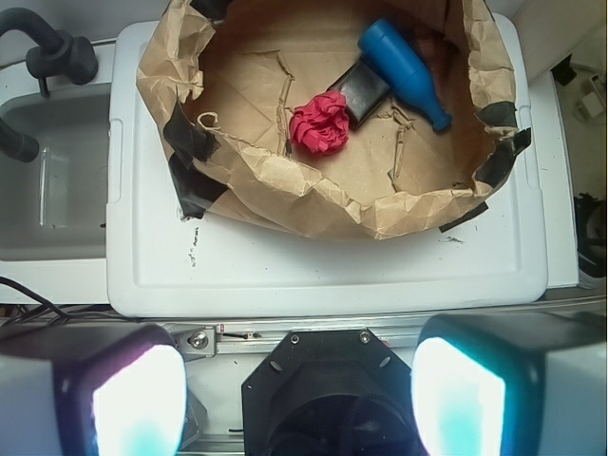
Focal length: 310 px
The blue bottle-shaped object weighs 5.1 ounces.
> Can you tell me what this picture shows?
It shows a torn-edged brown paper bag with black patches on a white lid-like surface beside a grey sink, with a few small objects inside the bag and parts of a gripper at the bottom of the view.
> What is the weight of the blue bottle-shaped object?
The blue bottle-shaped object weighs 5.1 ounces.
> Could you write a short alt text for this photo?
A top-down view of an open brown paper bag on a white surface, holding a blue bottle-shaped object, a crumpled red item and a small black item.
> Tell me the distance from the viewpoint to the grey sink near 52,180.
approx. 11.7in
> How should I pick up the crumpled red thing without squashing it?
Grip it lightly from both sides and lift it straight up, since squeezing hard could crush it further.
